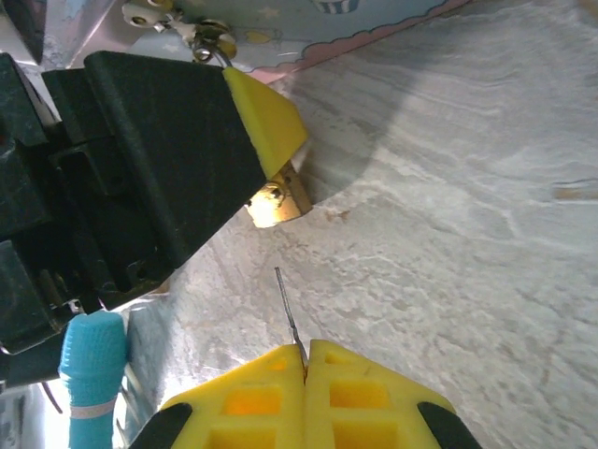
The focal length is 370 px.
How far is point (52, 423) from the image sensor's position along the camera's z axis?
487 millimetres

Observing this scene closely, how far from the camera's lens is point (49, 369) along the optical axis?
345 millimetres

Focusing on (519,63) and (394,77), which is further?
(394,77)

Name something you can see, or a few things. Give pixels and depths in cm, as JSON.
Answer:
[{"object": "key", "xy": [286, 304], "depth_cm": 15.0}, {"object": "padlock", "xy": [277, 198], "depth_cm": 13.5}]

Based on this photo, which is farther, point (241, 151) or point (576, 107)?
point (241, 151)

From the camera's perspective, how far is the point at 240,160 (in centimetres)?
10.6

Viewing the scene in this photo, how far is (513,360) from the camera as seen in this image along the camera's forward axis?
9.0 cm

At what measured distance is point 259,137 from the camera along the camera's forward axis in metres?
0.11

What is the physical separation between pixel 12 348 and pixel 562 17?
0.14 meters

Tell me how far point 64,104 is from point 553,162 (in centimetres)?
12.1

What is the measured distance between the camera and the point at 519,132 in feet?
0.30

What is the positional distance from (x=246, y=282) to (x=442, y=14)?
13.3 centimetres

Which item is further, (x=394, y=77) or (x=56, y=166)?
(x=394, y=77)

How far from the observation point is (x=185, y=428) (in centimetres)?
5.7

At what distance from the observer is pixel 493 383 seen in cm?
9.2

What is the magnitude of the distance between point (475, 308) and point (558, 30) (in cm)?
7.2

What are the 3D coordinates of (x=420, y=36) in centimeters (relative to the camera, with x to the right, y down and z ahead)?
(3.8, -6.0, 11.5)

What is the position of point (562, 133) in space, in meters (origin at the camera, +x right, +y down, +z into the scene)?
(0.062, -0.022, 0.085)
